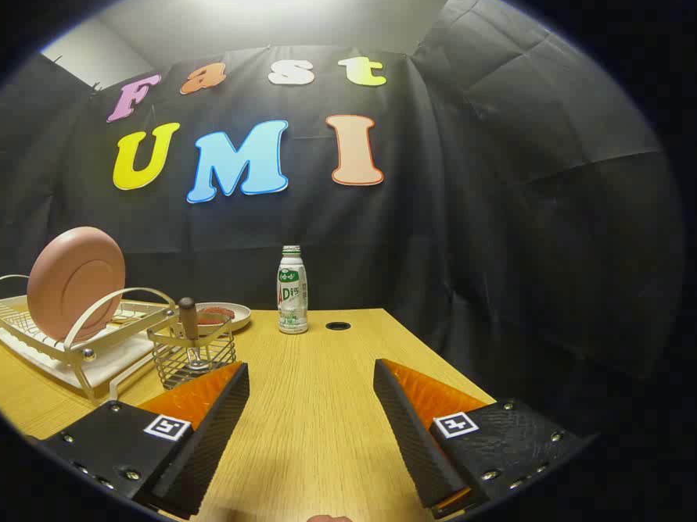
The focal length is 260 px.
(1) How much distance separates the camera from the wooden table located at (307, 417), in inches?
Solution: I'd say 7.9 in.
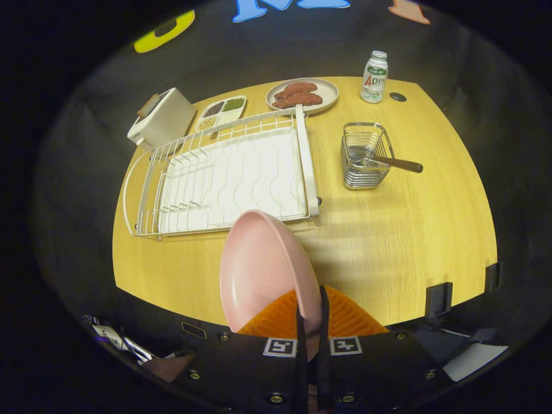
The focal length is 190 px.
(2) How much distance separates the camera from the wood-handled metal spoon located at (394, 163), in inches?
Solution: I'd say 8.3 in.
